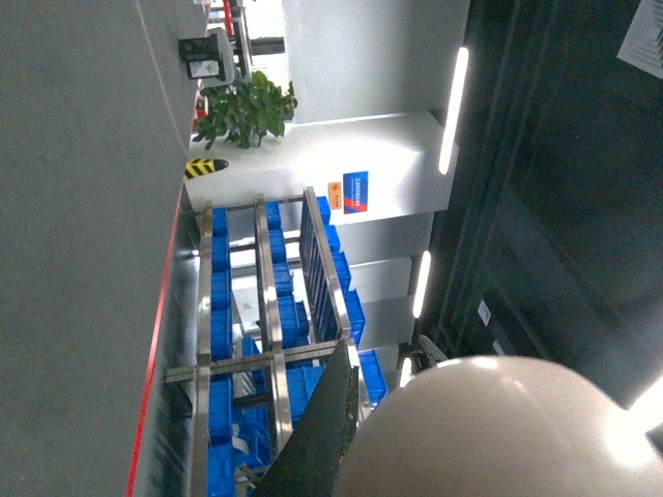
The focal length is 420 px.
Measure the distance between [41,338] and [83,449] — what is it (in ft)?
0.47

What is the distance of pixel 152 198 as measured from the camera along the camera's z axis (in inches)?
34.72

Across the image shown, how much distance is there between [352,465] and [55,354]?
0.49 metres

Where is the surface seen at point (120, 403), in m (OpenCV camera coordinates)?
(-0.310, 0.205, 0.584)

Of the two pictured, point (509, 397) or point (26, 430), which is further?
point (26, 430)

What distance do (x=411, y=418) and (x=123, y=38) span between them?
1022 mm

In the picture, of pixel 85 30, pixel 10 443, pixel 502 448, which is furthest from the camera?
pixel 85 30

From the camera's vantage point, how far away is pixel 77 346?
0.50 meters

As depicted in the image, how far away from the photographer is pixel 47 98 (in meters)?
0.51

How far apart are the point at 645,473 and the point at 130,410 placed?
26.84 inches

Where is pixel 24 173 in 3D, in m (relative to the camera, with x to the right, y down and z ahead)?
(-0.339, -0.091, 0.444)

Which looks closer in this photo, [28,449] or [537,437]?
[537,437]

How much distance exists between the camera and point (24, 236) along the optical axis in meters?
0.43

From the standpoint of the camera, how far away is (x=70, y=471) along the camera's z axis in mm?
442

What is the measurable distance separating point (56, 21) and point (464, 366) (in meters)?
0.73

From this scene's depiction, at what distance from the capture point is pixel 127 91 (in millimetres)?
823

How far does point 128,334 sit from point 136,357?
4.2cm

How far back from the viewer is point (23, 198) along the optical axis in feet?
1.43

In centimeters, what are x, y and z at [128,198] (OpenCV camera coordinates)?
(-38.1, -10.8, 74.7)

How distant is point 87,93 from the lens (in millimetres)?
634

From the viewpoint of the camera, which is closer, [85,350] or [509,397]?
[509,397]

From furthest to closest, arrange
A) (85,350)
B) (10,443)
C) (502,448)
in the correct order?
1. (85,350)
2. (10,443)
3. (502,448)

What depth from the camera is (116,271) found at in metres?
0.64
